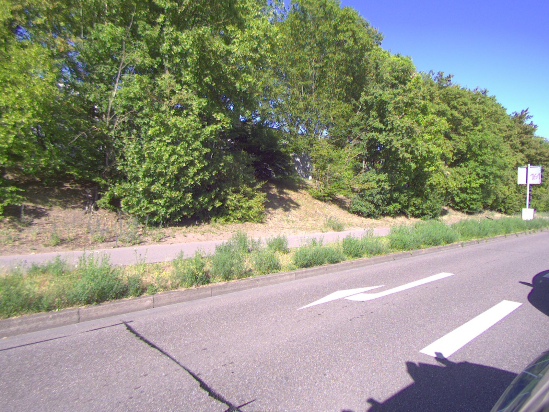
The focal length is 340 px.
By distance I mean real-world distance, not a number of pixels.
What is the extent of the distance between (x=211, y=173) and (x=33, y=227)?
5.31 m

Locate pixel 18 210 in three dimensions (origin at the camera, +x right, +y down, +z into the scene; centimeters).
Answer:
(-689, 13, 887)

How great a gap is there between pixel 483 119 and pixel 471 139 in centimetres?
356

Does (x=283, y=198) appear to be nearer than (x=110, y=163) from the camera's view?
No

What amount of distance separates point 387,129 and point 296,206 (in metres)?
6.90

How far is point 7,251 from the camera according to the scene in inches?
281

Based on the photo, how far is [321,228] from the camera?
561 inches

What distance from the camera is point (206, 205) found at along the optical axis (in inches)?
459

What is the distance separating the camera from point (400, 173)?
18.6 metres

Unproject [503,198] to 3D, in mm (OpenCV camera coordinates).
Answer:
(22478, -706, 34585)

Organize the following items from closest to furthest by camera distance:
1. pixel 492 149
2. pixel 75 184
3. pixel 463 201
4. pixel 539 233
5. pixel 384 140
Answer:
pixel 75 184
pixel 384 140
pixel 539 233
pixel 492 149
pixel 463 201

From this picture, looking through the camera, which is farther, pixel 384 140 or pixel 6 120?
pixel 384 140

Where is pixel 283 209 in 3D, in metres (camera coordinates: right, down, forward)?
(0.39, 0.16, 15.51)

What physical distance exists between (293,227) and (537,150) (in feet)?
122

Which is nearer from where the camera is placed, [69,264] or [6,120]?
[69,264]

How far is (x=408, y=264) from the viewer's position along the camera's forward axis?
8.93 metres

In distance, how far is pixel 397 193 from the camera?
19416 mm

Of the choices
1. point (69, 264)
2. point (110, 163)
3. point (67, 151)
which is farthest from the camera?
point (110, 163)

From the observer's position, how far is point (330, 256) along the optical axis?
794 centimetres

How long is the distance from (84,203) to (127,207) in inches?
56.1

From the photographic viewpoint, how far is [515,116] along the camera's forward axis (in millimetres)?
39902

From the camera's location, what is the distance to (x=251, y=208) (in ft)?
43.9

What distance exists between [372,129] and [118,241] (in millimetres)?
13614
